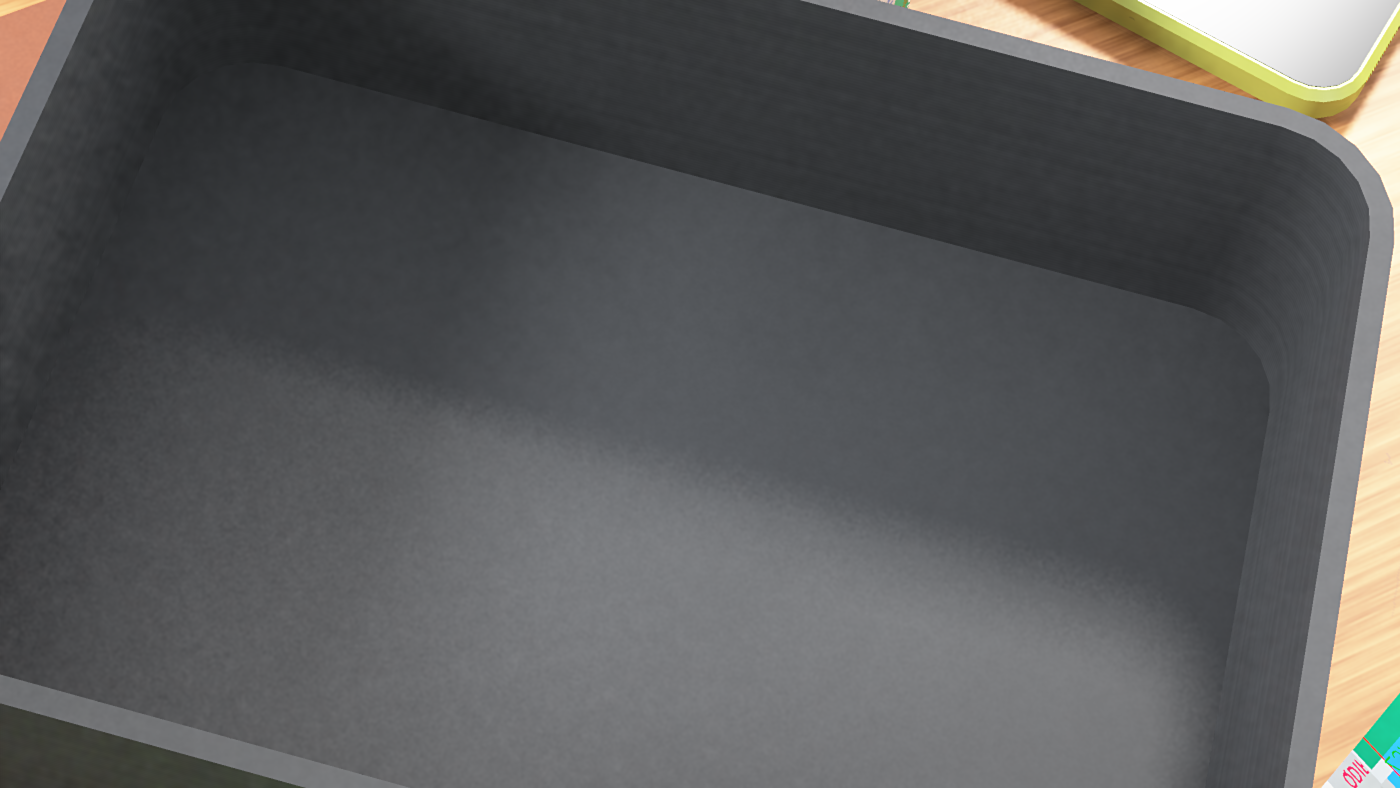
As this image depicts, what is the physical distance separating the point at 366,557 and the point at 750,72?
0.10 metres

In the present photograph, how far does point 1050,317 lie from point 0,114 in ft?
0.58

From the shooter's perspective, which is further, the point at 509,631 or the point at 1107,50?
the point at 1107,50

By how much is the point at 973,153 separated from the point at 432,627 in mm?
114

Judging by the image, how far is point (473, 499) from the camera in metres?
0.43

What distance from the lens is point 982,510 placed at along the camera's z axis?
17.06 inches

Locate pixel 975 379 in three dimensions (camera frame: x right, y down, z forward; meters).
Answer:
(0.045, -0.002, 0.445)

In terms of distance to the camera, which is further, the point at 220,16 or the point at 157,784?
the point at 220,16

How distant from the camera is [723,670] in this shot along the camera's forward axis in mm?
416

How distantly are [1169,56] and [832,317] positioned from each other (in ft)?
0.28

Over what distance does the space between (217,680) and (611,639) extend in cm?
6.0

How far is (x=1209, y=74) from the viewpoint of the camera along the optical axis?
0.48 meters

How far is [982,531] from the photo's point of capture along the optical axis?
0.43 meters

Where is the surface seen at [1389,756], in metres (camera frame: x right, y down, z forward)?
(0.085, 0.045, 0.336)

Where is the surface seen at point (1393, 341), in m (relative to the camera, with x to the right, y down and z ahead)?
(0.117, -0.009, 0.460)

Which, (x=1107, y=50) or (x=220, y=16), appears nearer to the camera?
(x=220, y=16)

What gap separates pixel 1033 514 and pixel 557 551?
0.250 ft

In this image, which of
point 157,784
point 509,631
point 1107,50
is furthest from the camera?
point 1107,50

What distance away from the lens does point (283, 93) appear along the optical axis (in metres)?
0.46

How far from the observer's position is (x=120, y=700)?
15.93 inches

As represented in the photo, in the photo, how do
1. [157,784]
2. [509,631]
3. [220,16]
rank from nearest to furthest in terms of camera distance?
[157,784], [509,631], [220,16]

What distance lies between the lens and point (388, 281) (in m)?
0.44

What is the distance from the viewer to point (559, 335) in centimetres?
44.2
